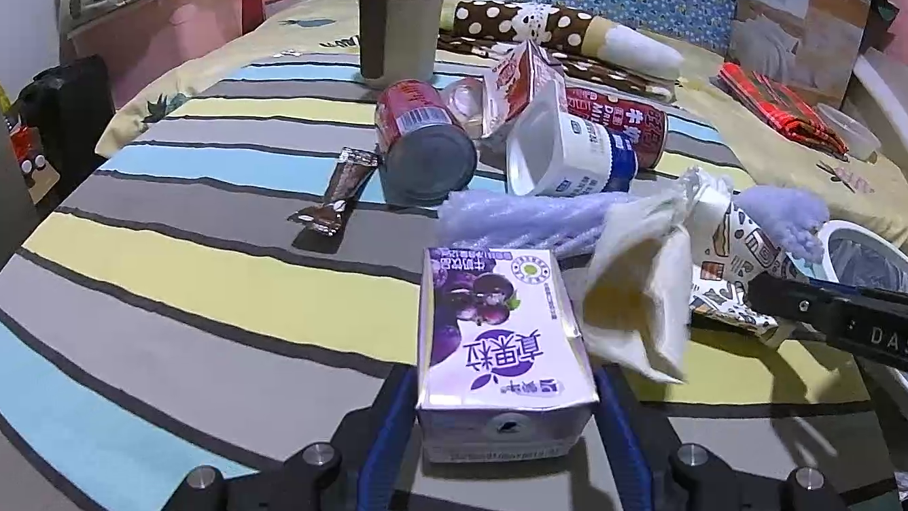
The breadth of the purple juice carton at (507, 387) is about 0.05 m.
Of the brown snack wrapper at (356, 166) and the purple juice carton at (507, 387), the one sitting further away is the brown snack wrapper.
The segment joining the brown snack wrapper at (356, 166) and the purple juice carton at (507, 387) has a length of 0.19 m.
